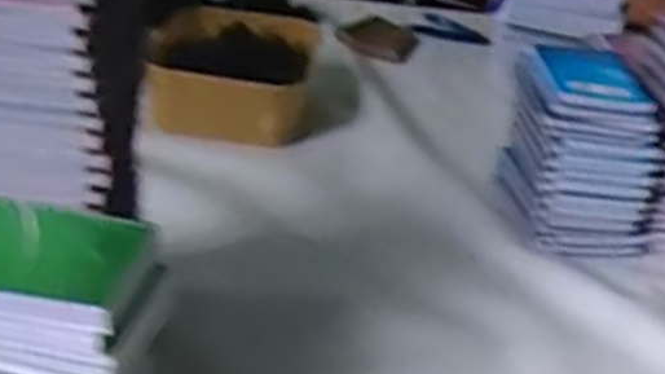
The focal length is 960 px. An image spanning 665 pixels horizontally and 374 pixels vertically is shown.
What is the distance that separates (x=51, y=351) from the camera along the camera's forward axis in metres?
0.448

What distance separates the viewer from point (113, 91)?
51.6cm

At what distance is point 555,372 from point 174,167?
0.377 meters

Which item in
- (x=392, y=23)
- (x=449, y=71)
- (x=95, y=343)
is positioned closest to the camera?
(x=95, y=343)

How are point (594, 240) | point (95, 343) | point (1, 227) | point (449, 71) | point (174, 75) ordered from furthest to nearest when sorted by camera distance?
point (449, 71) > point (174, 75) > point (594, 240) > point (1, 227) > point (95, 343)

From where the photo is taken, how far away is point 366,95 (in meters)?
1.030

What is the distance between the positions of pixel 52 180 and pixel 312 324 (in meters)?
0.196

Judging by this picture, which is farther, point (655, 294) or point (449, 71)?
point (449, 71)

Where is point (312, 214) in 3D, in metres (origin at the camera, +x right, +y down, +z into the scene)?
(-0.017, 0.023, 0.831)

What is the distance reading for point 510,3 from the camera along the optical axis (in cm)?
110.6

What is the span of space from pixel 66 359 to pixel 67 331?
0.063ft

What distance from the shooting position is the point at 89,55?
1.572ft

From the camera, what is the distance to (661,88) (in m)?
0.798

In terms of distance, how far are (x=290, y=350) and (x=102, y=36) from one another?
249 millimetres

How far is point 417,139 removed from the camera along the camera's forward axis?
0.983 m

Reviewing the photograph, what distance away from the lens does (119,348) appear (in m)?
0.452

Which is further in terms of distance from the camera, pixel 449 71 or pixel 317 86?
pixel 449 71

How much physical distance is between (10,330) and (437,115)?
65.4cm

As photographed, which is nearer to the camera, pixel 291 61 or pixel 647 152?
pixel 647 152

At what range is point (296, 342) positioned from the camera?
0.639 m

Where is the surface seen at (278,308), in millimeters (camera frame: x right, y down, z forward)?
(-36, 83, 664)

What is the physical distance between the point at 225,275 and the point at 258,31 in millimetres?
417

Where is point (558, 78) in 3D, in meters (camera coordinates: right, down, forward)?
(0.194, -0.093, 0.815)
